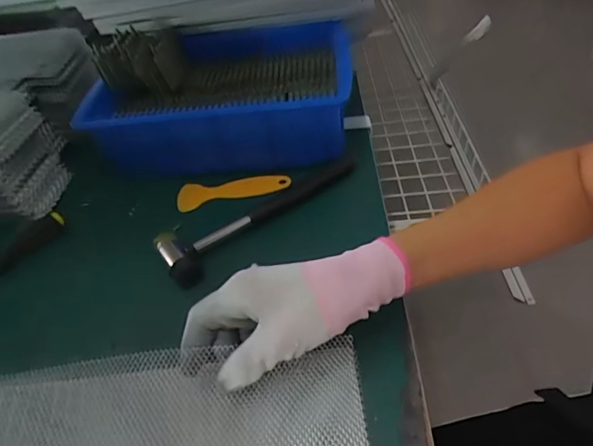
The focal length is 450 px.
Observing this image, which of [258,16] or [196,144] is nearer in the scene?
[196,144]

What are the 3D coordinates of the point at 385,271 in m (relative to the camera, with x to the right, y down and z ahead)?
(0.061, 0.033, 0.306)

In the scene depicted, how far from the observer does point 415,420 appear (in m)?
0.307

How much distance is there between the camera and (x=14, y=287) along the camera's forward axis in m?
0.451

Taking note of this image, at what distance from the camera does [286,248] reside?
1.527 ft

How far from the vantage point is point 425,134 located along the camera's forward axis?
0.830 m

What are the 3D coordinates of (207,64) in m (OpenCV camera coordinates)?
(-0.123, -0.217, 0.616)

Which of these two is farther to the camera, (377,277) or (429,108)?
(429,108)

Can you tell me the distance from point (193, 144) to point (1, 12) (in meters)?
0.588

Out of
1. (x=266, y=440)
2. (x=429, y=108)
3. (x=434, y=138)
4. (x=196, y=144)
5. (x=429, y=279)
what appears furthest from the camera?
(x=429, y=108)

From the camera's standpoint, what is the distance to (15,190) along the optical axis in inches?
18.64

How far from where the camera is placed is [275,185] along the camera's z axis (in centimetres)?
49.2

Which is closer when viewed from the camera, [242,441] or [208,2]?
[242,441]

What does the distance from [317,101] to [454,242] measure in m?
0.198

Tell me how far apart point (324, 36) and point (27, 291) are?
0.465 metres

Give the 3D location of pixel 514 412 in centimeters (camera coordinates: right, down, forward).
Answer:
(22.3, 19.4, 46.2)

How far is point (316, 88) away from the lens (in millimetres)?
529

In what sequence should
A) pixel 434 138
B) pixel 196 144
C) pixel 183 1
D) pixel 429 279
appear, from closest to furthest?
1. pixel 429 279
2. pixel 196 144
3. pixel 183 1
4. pixel 434 138

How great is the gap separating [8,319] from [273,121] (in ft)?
1.093

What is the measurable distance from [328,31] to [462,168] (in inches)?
13.49

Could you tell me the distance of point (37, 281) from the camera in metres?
0.458

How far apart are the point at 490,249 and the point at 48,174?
478 mm

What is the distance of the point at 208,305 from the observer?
0.309 metres
